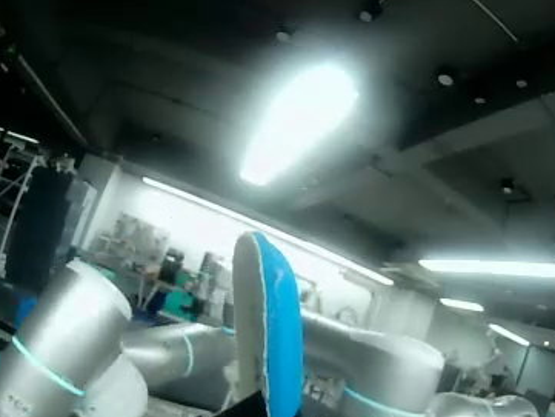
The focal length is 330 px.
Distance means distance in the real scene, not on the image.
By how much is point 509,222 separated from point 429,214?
49.26 inches

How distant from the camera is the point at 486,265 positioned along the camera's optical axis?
138.52 inches

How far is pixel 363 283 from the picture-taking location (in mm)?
6516

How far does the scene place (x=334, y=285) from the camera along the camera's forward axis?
21.001 feet

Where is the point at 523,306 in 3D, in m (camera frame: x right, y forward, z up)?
(5.160, 5.131, -1.740)

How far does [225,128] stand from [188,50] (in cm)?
189.5

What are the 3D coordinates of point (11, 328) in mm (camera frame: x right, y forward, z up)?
(-1229, 1040, -462)

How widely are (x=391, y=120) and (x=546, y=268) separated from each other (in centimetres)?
227.1

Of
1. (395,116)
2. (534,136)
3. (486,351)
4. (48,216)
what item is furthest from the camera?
(486,351)

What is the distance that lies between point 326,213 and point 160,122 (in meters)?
3.506

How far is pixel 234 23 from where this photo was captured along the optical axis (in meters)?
2.518

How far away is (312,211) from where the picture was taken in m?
6.563

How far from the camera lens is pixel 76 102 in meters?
4.327

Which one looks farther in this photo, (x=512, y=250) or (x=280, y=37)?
(x=512, y=250)

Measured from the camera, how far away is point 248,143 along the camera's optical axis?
4.809 m

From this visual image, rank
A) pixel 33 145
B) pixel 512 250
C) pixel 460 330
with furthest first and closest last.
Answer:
pixel 460 330 > pixel 33 145 > pixel 512 250

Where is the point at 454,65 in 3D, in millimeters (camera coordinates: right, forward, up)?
(1296, 2039, 1158)

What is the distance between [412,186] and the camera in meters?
4.077

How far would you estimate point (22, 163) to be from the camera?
3.207 metres

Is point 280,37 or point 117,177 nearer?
point 280,37

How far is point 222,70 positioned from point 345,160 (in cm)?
195.2

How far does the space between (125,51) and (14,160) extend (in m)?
1.947

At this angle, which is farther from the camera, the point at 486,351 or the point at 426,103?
the point at 486,351
